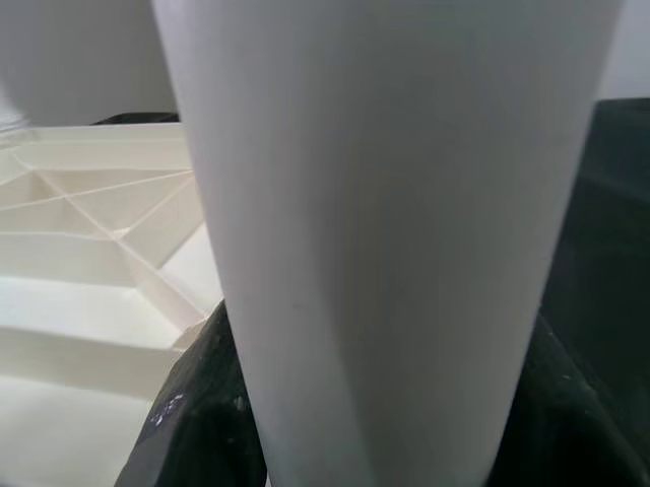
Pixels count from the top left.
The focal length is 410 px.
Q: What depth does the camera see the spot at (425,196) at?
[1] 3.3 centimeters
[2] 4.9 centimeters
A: [2]
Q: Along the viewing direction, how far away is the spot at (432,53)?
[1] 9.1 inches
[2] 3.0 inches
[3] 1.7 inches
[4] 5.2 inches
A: [3]
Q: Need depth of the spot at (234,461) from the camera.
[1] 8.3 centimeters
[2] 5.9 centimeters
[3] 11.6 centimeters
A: [2]
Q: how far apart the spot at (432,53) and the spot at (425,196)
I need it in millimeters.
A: 16 millimeters
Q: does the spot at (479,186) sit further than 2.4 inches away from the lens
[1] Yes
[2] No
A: [2]
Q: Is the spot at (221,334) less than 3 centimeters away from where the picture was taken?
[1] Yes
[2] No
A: [2]
